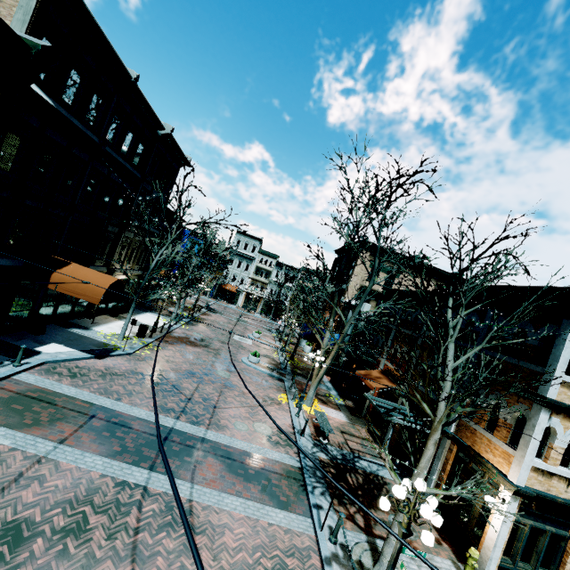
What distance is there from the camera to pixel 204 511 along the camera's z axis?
26.5 feet

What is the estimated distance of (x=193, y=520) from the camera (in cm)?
768

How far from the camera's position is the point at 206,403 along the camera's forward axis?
1424 centimetres

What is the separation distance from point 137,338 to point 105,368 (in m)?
5.22

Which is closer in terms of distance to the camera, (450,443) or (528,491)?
(528,491)

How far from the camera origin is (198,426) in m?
12.1

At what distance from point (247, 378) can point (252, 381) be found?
1.41ft

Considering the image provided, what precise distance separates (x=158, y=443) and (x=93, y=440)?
918 centimetres

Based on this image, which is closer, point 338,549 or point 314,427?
point 338,549

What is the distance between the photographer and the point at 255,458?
37.0 feet

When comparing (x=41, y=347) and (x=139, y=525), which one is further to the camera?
(x=41, y=347)

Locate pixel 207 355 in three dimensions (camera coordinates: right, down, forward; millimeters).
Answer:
(-5765, 5299, 21328)

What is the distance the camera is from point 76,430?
9.34 metres

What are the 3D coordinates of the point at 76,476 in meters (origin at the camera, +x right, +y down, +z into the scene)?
(-5.65, 5.19, 7.71)

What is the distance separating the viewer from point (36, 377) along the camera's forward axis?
448 inches

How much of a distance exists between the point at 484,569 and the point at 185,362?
16231 mm

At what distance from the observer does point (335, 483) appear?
9.29 ft

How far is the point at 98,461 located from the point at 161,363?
8691mm

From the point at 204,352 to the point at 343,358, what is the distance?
37.2ft

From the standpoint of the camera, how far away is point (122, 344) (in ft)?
56.7

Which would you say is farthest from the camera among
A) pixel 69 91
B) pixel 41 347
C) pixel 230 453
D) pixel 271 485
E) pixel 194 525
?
pixel 41 347

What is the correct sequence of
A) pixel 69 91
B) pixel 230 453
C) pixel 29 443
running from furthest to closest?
pixel 69 91
pixel 230 453
pixel 29 443

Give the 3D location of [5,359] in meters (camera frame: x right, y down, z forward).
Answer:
(-11.34, 3.02, 11.57)
